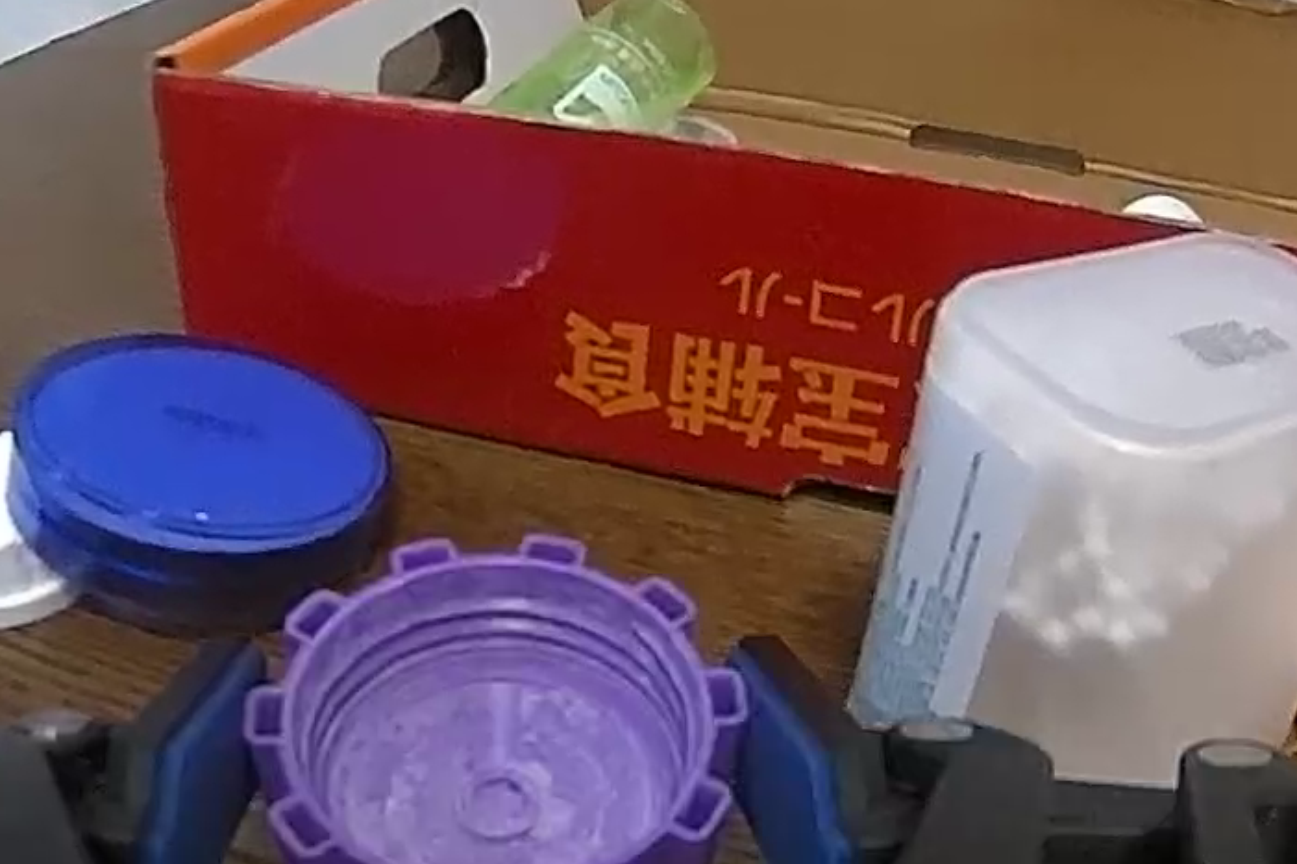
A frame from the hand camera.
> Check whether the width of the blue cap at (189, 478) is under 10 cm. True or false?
true
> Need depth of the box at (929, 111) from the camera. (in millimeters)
It's 432 mm away.
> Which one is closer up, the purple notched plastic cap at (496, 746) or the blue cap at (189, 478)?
The purple notched plastic cap is closest.
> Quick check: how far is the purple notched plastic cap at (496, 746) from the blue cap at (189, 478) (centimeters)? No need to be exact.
Roughly 10 cm in a straight line.
